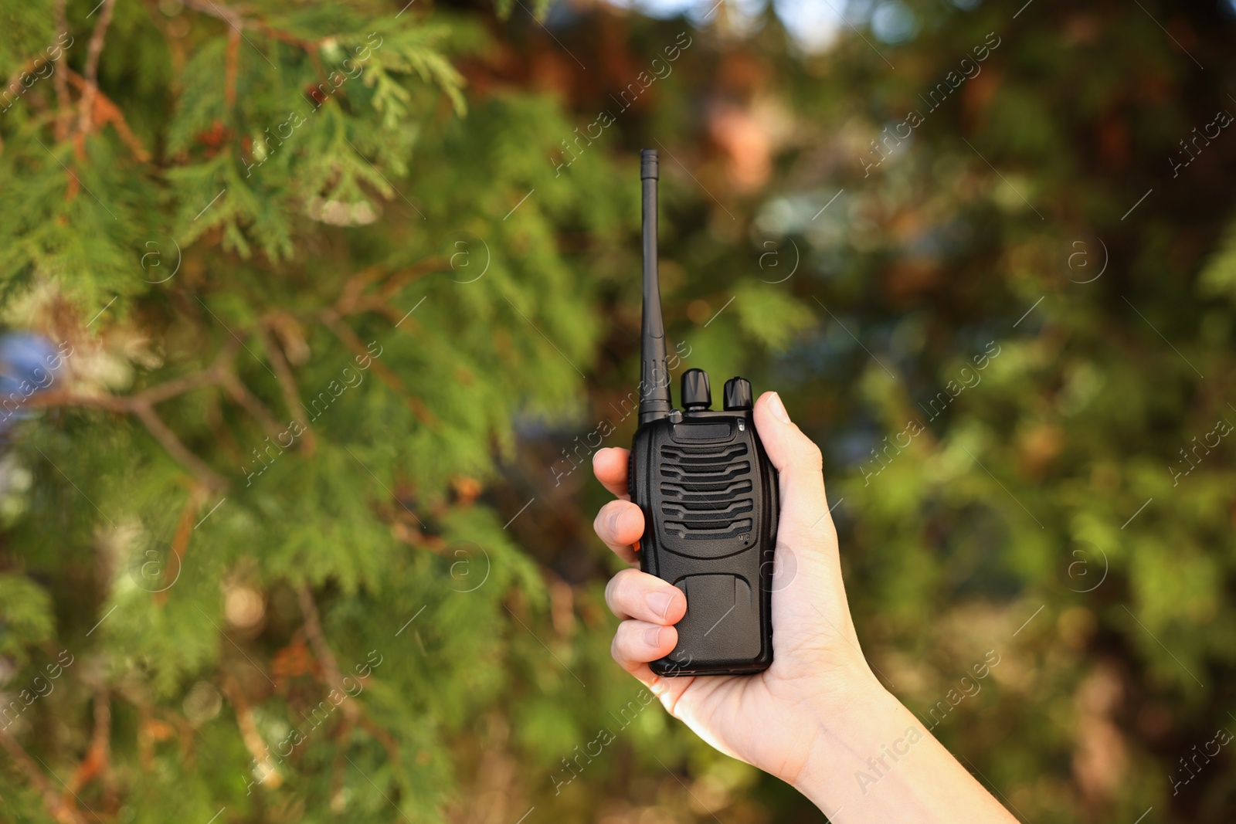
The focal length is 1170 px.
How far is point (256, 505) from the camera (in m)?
0.66
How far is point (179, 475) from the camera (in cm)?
68.3
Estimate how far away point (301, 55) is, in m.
0.59
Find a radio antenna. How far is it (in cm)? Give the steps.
Position in the image: (652, 306)
Edge pixels: (646, 148), (654, 418)
Size in the image = sqrt((654 - 646)^2 + (418 - 148)^2) = 270 px
Physical size ≈ 11.6 cm
Depth = focal length * physical size / size in the image = 1170 * 11.6 / 270 = 50.3 cm
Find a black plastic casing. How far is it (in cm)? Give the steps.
Position in the image: (710, 535)
Edge pixels: (692, 412), (729, 673)
Size in the image = sqrt((729 - 692)^2 + (673 - 412)^2) = 264 px
Physical size ≈ 11.4 cm
Depth = focal length * physical size / size in the image = 1170 * 11.4 / 264 = 50.5 cm
